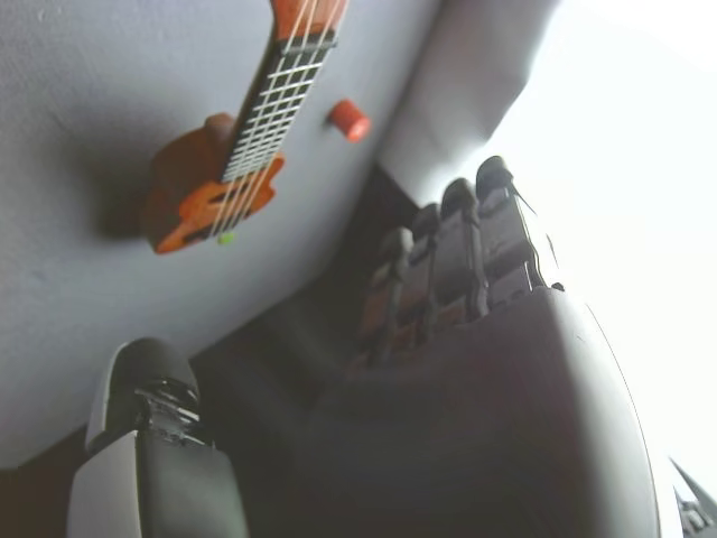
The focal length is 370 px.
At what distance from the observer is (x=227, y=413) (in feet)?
2.173

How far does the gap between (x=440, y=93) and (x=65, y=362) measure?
1.692 ft

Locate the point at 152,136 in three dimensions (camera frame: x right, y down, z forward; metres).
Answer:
(-0.161, -0.105, 0.257)

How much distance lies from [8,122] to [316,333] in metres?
0.616

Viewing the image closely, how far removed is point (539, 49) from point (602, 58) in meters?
0.054

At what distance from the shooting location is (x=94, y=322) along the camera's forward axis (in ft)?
1.240

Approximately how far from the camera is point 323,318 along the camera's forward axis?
0.789m

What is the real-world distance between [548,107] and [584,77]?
0.132ft

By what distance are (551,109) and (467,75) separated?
3.67 inches

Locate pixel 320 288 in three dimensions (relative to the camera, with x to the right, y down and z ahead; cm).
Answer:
(-13.9, 0.5, 81.5)

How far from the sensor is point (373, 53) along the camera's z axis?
0.353 m

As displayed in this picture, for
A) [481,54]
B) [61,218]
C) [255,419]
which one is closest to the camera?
[61,218]

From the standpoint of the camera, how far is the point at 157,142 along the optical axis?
26.4cm

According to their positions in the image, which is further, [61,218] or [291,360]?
[291,360]

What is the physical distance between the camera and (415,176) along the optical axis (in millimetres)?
540

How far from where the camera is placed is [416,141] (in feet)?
1.599

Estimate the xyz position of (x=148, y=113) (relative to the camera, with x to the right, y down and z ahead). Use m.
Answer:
(-0.155, -0.114, 0.241)

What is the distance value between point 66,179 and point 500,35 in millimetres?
372

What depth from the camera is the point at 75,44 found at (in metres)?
0.182

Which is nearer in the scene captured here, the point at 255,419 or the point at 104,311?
the point at 104,311

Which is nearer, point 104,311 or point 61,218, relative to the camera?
point 61,218

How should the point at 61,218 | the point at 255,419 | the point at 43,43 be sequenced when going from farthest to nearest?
the point at 255,419 > the point at 61,218 > the point at 43,43

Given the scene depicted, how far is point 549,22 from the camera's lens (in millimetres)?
314
